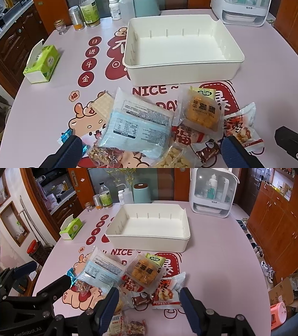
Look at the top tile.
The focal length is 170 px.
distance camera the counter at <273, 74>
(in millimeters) Roughly 446 mm
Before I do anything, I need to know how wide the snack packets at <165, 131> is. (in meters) Roughly 0.127 m
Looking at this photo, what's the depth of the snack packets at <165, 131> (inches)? Roughly 13.0 in
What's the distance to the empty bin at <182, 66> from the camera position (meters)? Roughly 0.388 m
